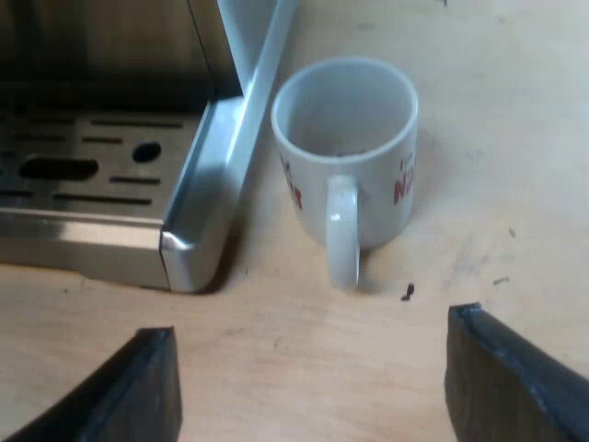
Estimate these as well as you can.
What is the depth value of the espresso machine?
37.9 centimetres

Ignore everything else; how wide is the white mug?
7.8 centimetres

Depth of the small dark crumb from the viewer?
35.1 centimetres

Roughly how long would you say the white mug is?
13.5 centimetres

